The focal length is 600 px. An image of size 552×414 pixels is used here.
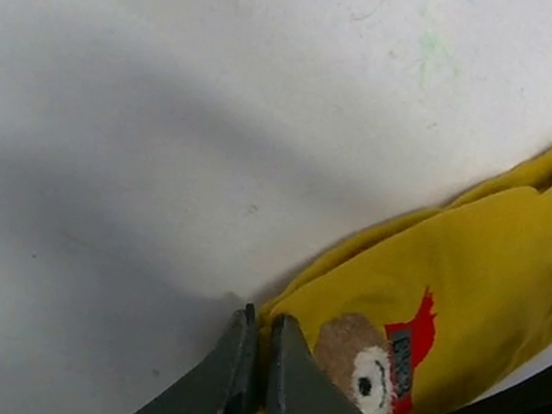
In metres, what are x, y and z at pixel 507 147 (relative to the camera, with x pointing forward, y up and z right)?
(0.194, 0.019, 0.076)

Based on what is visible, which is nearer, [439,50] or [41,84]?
[41,84]

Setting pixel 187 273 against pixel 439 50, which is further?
pixel 439 50

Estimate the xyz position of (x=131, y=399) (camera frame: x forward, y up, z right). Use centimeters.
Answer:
(14.8, -4.9, -3.7)

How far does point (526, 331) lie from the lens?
0.682 feet

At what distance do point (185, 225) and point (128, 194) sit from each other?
0.02 metres

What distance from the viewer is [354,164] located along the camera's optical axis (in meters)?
0.16

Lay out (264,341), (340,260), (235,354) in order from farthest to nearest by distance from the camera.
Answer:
(340,260) → (264,341) → (235,354)

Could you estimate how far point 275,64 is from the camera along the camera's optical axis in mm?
144

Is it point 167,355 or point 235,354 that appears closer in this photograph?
point 235,354

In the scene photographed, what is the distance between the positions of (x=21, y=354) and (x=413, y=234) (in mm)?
106

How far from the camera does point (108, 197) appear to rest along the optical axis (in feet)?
0.43

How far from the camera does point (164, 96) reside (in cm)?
13.2

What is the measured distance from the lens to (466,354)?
19.4 centimetres

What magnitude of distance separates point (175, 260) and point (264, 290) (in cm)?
2.8

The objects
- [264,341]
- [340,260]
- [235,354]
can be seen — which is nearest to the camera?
[235,354]

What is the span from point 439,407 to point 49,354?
0.13 meters

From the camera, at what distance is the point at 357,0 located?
0.15 m

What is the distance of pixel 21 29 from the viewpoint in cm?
11.5

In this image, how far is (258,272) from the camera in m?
0.16

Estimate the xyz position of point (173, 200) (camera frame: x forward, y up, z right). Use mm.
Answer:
(140, 1, -24)

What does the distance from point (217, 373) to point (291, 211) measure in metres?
0.07

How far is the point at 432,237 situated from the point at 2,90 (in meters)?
0.12
